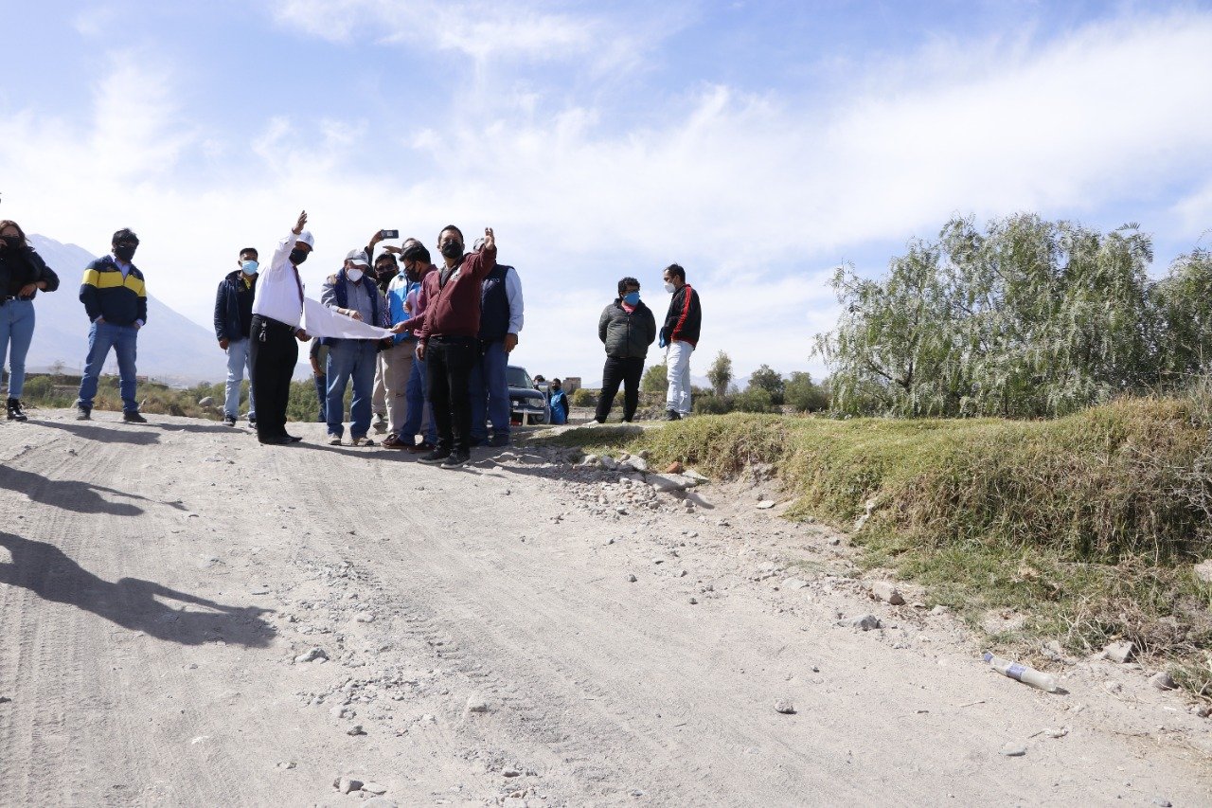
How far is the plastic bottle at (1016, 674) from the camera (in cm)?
402.0
